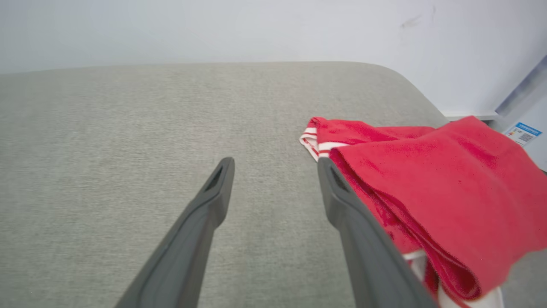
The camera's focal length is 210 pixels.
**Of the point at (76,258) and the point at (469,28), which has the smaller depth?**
The point at (76,258)

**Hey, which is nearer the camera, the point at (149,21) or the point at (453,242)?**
The point at (453,242)

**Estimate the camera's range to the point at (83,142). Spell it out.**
Twenty-one centimetres

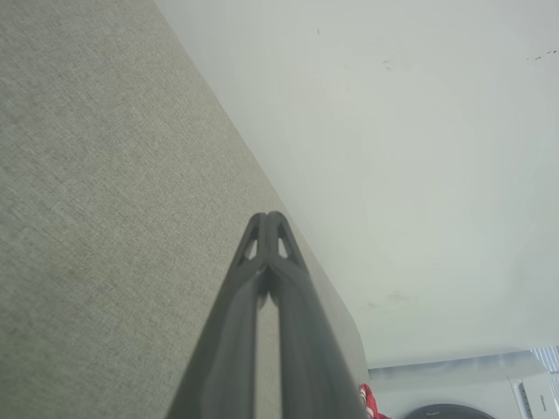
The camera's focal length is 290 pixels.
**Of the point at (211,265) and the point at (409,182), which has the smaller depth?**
The point at (211,265)

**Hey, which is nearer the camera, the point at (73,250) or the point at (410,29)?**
The point at (73,250)

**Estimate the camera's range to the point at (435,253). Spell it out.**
Eighty centimetres

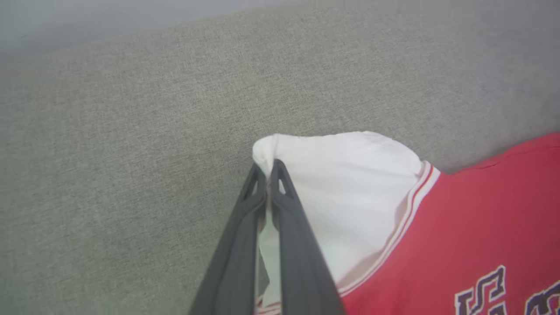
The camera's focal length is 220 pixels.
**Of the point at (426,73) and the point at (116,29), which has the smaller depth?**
The point at (426,73)

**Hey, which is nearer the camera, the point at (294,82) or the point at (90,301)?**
The point at (90,301)

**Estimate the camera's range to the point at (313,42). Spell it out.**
Twenty-four centimetres

